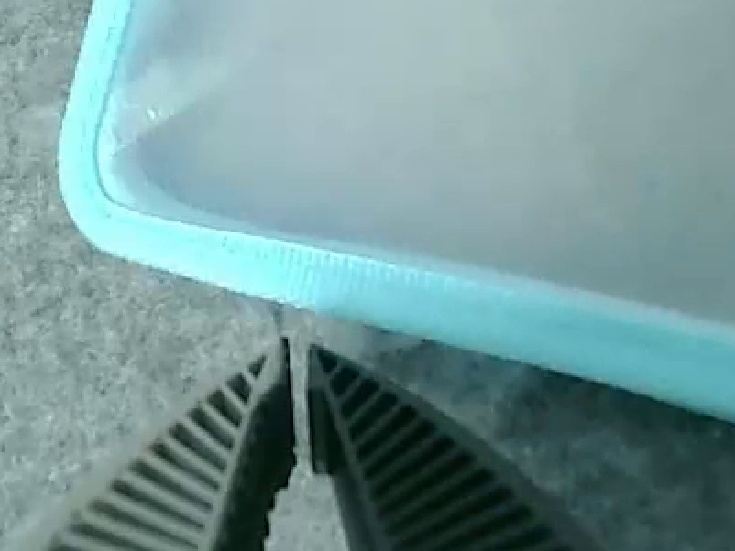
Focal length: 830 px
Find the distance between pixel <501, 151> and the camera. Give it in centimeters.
13.8 centimeters
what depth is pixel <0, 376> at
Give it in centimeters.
16.4 centimeters
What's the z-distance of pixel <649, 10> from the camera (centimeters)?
13.3 centimeters
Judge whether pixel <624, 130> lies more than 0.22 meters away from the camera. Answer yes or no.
no
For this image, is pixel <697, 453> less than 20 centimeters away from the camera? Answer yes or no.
yes
